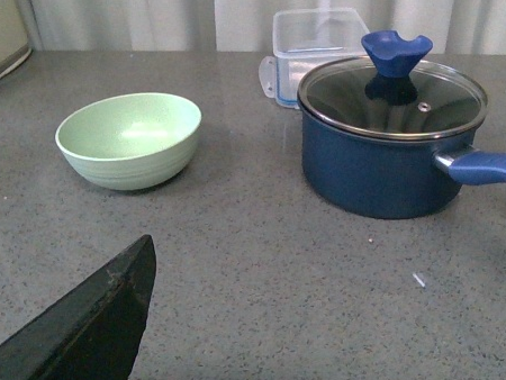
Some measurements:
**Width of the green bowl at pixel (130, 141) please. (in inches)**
That'd be about 4.7 in.

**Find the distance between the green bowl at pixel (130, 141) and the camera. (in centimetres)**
Its depth is about 48.7 cm.

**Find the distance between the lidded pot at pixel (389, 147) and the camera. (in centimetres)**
Depth: 34.9 cm.

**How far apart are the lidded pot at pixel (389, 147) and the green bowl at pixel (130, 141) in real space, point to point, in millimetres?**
I'd say 287 mm.

